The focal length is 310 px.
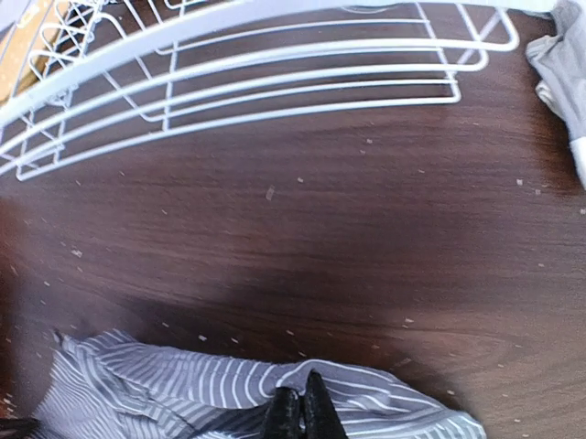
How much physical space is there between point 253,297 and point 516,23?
0.315 m

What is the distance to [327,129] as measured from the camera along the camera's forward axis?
0.637 ft

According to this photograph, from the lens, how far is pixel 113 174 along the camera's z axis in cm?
21.3

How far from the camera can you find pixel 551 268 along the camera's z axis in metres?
0.156

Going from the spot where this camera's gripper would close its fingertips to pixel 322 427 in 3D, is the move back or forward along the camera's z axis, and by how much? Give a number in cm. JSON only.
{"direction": "back", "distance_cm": 3.2}

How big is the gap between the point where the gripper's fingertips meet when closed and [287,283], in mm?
89

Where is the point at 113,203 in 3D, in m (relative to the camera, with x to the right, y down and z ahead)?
(-0.140, -0.011, 0.208)

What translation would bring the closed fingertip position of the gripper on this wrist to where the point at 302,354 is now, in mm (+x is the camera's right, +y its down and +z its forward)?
(2, 26, 79)

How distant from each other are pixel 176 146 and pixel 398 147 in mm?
152

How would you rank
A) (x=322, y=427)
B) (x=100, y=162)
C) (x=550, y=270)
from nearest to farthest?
(x=322, y=427)
(x=550, y=270)
(x=100, y=162)

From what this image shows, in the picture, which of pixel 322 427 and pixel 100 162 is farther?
pixel 100 162

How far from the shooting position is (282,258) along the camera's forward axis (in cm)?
18.3

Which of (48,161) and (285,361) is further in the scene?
(48,161)

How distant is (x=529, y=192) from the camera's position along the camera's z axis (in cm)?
16.7

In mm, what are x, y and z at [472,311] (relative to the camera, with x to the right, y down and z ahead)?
(106, 56, 161)

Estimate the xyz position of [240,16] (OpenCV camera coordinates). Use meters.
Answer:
(-0.020, -0.071, 0.093)

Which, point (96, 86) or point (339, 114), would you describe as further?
point (96, 86)

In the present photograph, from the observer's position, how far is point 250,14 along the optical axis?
0.092 metres

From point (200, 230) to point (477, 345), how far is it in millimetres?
189

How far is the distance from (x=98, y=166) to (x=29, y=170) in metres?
0.111

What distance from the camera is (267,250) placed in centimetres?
18.5

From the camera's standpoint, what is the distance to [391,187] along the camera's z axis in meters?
0.182

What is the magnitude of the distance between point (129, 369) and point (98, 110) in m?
0.216

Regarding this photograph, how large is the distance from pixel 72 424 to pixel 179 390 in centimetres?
14.6

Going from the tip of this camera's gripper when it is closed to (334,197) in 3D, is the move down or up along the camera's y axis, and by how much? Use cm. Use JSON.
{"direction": "up", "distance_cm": 6.7}

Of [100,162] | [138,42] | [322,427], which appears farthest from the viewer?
[100,162]

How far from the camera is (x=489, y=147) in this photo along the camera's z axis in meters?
0.177
